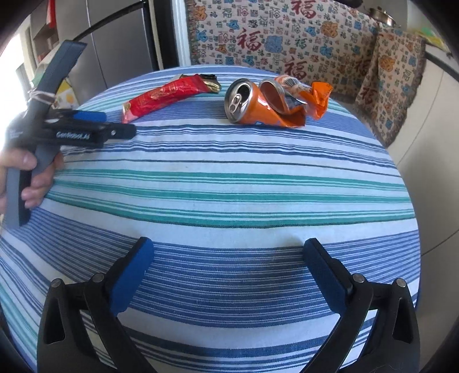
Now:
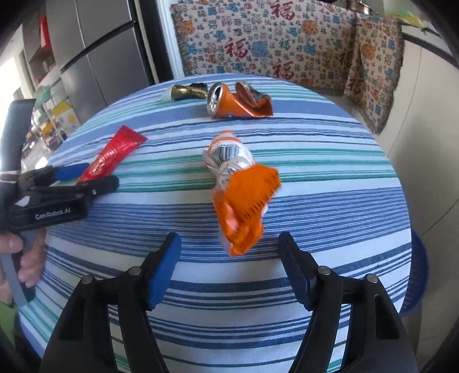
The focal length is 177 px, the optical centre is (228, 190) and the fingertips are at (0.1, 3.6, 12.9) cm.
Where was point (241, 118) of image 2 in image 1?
[267, 127]
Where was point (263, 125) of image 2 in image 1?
[283, 139]
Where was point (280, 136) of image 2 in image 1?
[303, 157]
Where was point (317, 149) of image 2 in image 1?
[343, 180]
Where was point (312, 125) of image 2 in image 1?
[337, 145]
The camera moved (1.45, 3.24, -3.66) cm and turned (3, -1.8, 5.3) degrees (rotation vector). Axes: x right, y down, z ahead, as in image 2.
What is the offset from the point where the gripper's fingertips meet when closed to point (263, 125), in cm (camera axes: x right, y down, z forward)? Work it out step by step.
Match in image 1: (283, 139)
Lens distortion: small
With the camera's turn undone = (283, 139) rotated by (-3, 1.8, -5.3) degrees = (284, 143)
Shift in x = 284 - 263 = 21 px
Pixels from centre = 284 - 228 = 56 px
Depth = (focal length × move right - pixels from centre × move ahead) / shift = (177 × 1.45 - 56 × (-3.66)) / 21 = (256.65 - (-204.96)) / 21 = 461.61 / 21 = 22.0 cm
Right of the camera ≈ 4.6 cm
Down from the camera ≈ -8.5 cm
Offset = (right, down, depth) - fingertips = (4.6, -8.5, 22.0) - (0.1, 3.6, 12.9) = (4.5, -12.1, 9.1) cm
Between the fingers? no
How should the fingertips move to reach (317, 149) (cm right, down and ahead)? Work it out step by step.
Match in image 1: (343, 180)
Lens distortion: too large to triangulate
Estimated depth ≈ 17.5 cm
Right of the camera ≈ 9.9 cm
Down from the camera ≈ -4.5 cm
Offset = (right, down, depth) - fingertips = (9.9, -4.5, 17.5) - (0.1, 3.6, 12.9) = (9.8, -8.1, 4.6) cm
Between the fingers? no
